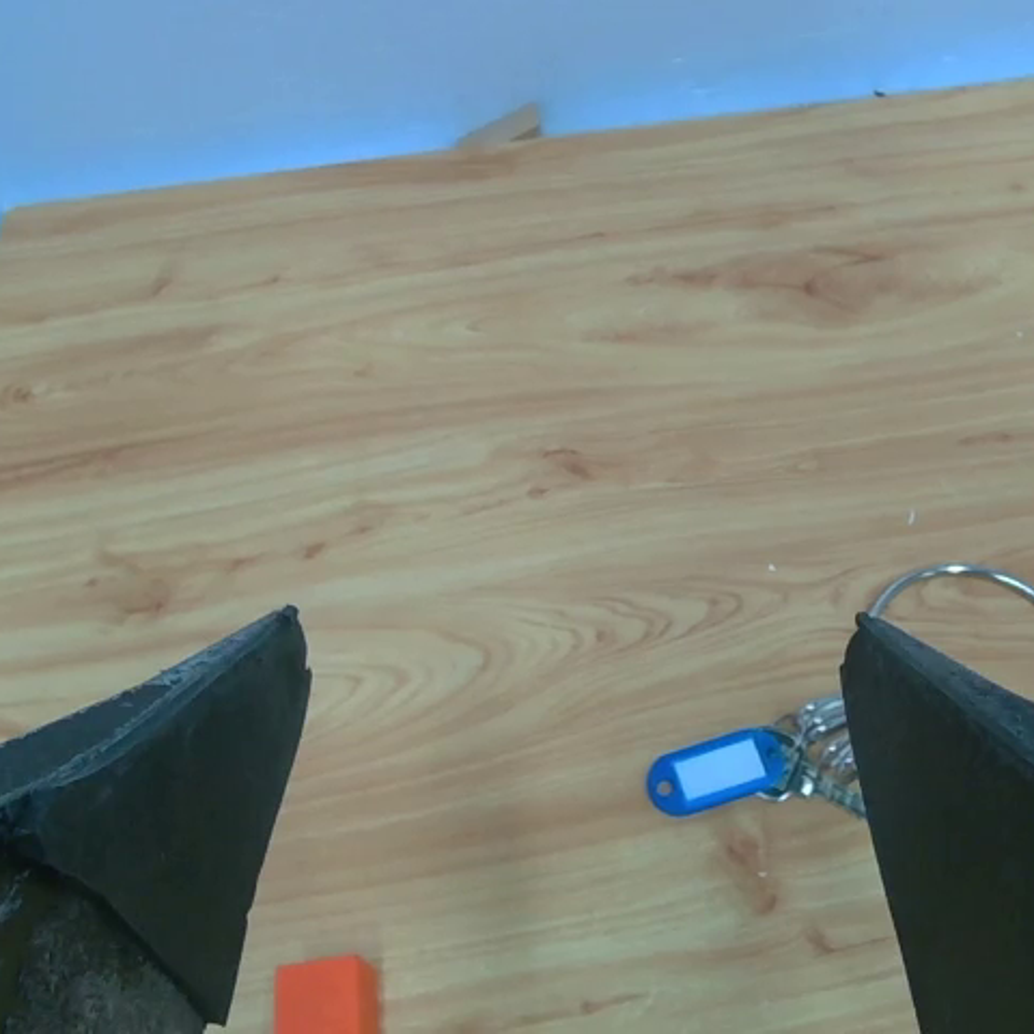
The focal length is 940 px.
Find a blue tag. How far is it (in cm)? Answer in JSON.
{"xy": [722, 770], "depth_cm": 32.3}
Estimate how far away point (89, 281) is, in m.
0.488
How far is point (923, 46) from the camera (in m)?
0.553
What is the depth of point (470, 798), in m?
0.326
